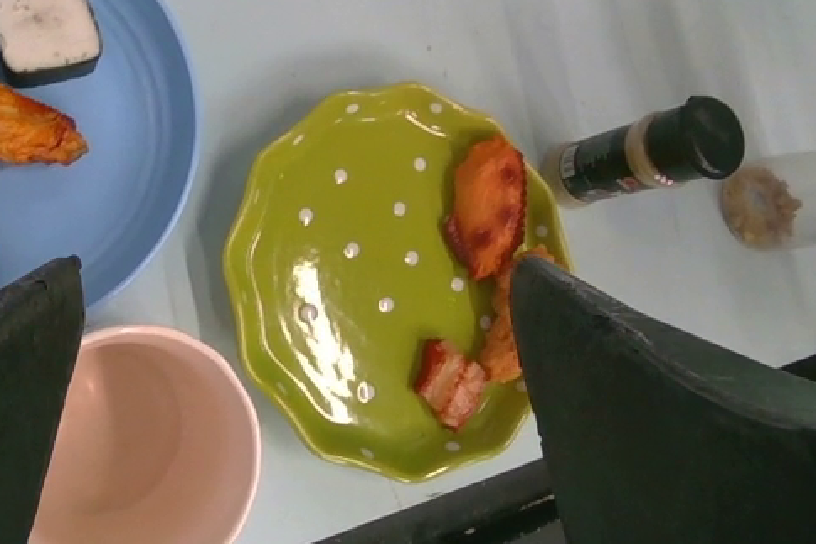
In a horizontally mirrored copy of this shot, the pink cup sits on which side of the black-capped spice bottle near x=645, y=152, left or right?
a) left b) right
b
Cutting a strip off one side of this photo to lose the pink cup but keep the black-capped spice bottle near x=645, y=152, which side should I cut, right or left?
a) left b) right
a
